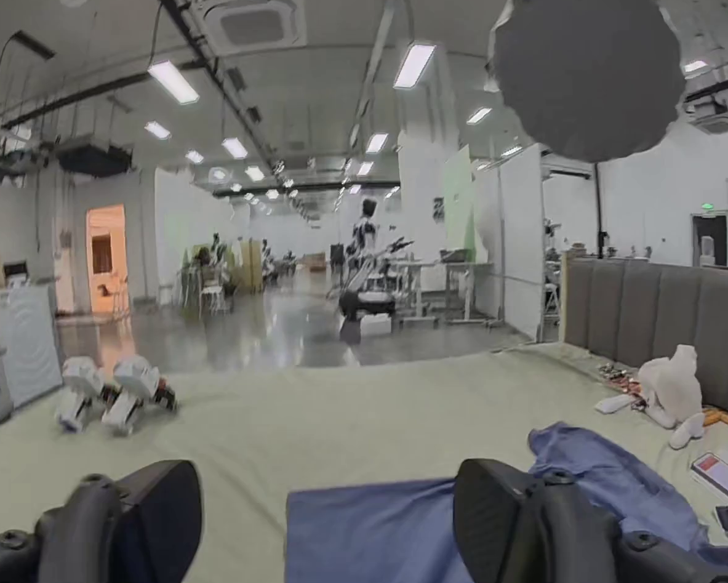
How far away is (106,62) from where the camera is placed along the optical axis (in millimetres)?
4380

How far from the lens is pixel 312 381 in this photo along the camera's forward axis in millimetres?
1086

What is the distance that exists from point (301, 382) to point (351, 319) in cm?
324.5

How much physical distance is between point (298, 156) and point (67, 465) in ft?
26.394

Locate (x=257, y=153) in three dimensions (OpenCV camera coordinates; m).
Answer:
(-2.330, -3.132, 7.221)

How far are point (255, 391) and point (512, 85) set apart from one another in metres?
1.483

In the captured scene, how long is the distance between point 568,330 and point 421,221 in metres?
4.983

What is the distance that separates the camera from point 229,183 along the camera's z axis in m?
7.096

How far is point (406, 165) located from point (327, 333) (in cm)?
376.6

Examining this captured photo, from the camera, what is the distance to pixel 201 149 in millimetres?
6847

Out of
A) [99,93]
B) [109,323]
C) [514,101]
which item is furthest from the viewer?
[109,323]

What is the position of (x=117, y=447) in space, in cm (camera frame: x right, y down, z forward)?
(-55.9, 35.9, 61.1)

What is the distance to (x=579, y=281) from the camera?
1224mm

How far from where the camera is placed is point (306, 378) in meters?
1.128

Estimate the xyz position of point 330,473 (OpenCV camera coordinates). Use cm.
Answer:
(-5.7, 33.9, 59.3)

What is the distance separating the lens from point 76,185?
5.687 meters

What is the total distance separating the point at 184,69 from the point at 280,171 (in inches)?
144.62

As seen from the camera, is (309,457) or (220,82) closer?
(309,457)

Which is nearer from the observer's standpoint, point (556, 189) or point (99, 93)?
point (99, 93)

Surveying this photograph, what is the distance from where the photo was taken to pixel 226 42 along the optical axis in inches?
114.74

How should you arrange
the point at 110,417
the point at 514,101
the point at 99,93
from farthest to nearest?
the point at 99,93
the point at 514,101
the point at 110,417

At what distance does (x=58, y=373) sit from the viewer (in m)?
1.946

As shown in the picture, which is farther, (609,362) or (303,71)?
(303,71)
